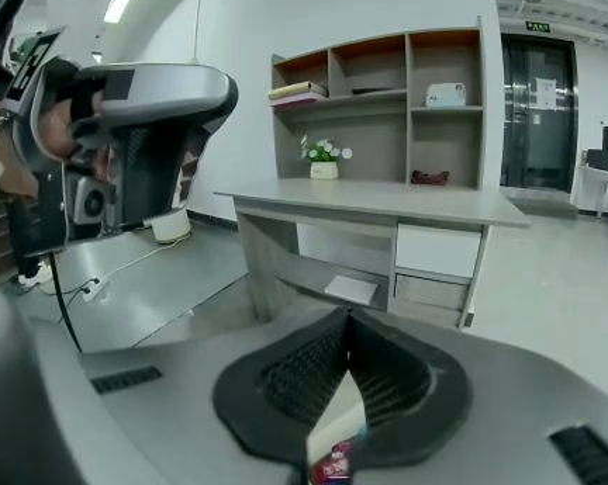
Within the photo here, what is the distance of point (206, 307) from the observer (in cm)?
91.8

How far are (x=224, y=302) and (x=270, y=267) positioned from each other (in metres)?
0.274

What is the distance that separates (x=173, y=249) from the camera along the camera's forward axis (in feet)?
4.759

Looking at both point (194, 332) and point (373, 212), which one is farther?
point (194, 332)

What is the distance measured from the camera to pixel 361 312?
0.336ft

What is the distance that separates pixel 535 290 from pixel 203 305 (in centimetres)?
194.9

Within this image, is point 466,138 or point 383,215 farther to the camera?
point 466,138

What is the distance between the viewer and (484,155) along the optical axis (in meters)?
0.491

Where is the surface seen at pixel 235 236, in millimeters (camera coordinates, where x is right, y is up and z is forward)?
(-500, 35, 1583)

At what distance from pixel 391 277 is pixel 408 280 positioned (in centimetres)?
5.0

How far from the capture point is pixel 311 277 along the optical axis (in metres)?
1.021

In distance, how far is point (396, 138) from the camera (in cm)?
73.2

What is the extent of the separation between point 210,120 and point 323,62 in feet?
3.111

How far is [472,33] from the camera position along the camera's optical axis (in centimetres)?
33.7

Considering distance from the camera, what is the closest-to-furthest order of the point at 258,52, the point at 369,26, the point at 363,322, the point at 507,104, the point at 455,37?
the point at 363,322 → the point at 455,37 → the point at 369,26 → the point at 258,52 → the point at 507,104

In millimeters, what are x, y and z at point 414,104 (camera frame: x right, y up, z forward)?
(406, 527, 630)

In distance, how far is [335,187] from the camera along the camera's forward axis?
736 mm
